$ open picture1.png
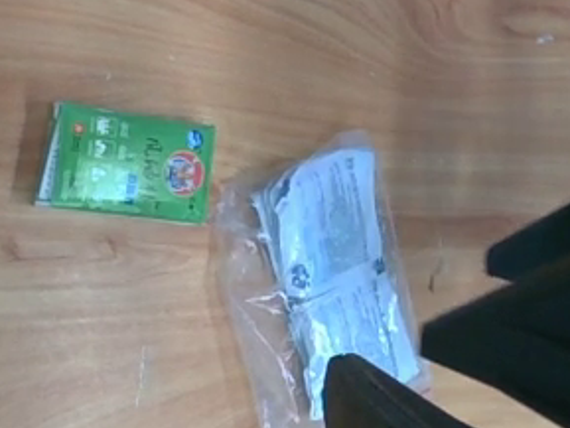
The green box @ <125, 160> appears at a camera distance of 27.6 centimetres.
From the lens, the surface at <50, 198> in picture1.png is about 26.5 centimetres away.
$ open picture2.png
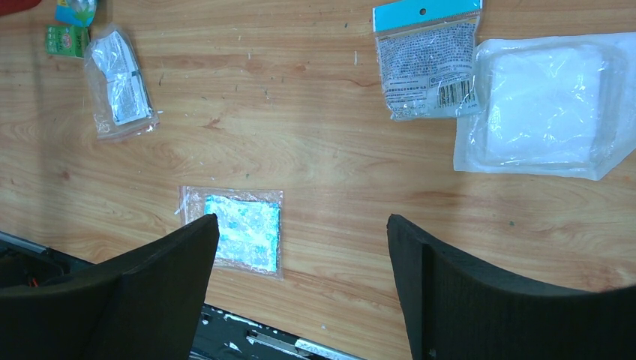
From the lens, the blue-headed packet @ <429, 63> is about 23.6 centimetres away.
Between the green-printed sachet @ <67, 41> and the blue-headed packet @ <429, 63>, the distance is 40.9 centimetres.
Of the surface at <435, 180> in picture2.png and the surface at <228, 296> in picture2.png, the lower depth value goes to the surface at <435, 180> in picture2.png.
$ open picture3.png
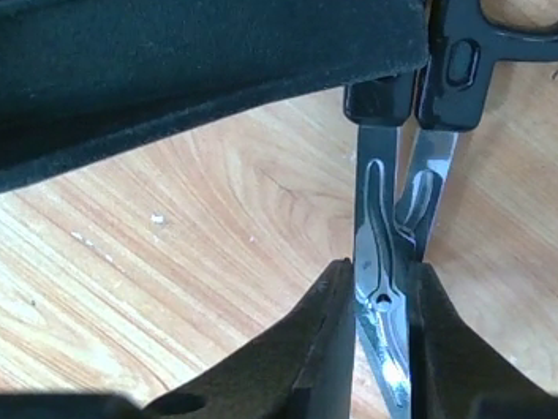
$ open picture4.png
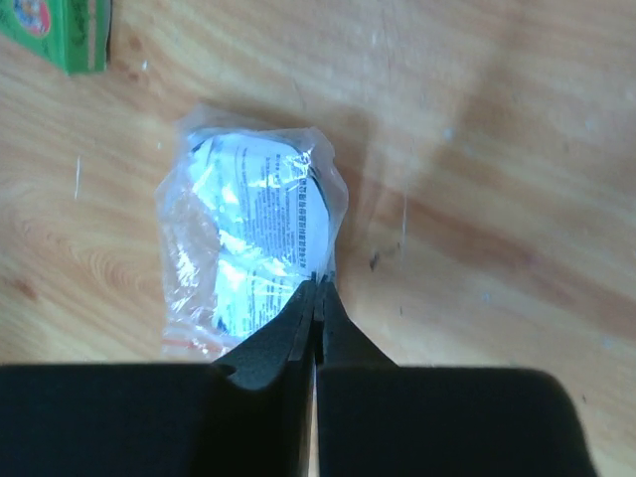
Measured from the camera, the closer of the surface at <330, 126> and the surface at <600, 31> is the surface at <600, 31>.
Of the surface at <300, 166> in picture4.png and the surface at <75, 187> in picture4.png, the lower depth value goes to the surface at <300, 166> in picture4.png.
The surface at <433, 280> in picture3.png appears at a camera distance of 12.6 centimetres.
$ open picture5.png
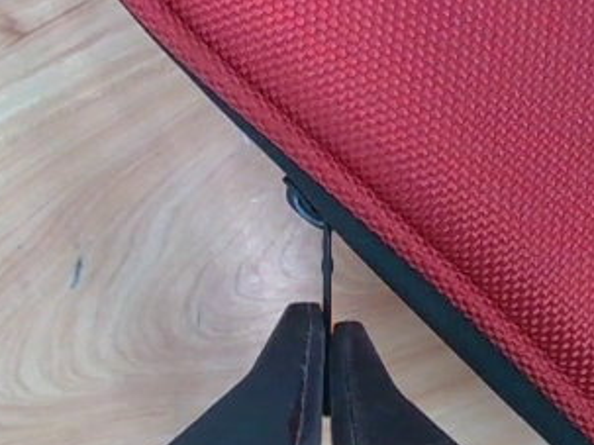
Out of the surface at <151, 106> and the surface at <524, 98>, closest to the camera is the surface at <524, 98>.
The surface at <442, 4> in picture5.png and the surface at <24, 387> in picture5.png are 17.2 centimetres apart.
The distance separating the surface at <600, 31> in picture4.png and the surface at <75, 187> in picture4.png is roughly 20.0 centimetres.
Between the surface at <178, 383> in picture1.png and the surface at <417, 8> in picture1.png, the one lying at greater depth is the surface at <417, 8> in picture1.png.
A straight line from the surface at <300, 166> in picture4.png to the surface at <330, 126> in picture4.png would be 1.8 centimetres long.
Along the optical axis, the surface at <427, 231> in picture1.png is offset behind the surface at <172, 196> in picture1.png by 8.4 centimetres.
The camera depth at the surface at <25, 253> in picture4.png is 23.3 centimetres.
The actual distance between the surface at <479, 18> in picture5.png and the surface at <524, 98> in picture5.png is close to 1.4 centimetres.
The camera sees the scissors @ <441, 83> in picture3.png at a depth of 12.0 centimetres.
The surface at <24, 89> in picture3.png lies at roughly 10.7 centimetres from the camera.
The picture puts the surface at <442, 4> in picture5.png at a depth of 12.6 centimetres.
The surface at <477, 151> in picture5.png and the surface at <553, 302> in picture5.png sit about 2.5 centimetres from each other.
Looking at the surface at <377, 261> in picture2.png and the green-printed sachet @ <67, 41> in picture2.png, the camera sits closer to the surface at <377, 261> in picture2.png.
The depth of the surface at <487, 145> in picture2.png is 22.9 centimetres.
